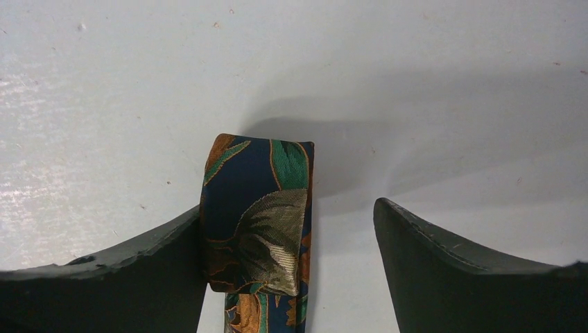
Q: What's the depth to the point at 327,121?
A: Approximately 13.9 cm.
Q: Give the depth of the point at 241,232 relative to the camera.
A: Approximately 10.9 cm.
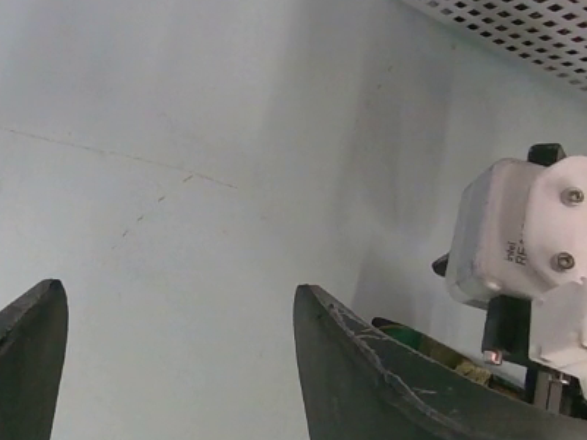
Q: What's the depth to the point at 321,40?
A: Approximately 39.2 cm.
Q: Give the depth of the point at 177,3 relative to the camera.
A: Approximately 35.1 cm.
